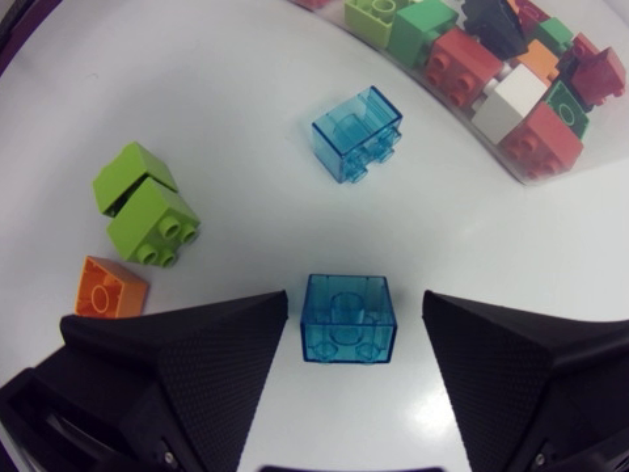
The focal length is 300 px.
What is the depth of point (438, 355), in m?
0.10
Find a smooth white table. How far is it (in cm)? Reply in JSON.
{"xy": [607, 261], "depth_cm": 14.0}
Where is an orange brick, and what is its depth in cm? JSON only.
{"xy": [110, 289], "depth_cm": 10.0}
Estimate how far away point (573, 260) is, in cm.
13.8
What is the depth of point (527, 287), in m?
0.13
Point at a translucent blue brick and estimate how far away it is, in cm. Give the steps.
Pixel: (349, 314)
Edges: (300, 318), (395, 320)
Size in the image = √((395 − 300)² + (320 − 318)²) = 95 px
Real size ≈ 3.3 cm
Distance = focal length × real size ÷ size in the image = 300 × 3.3 ÷ 95 = 10.4 cm
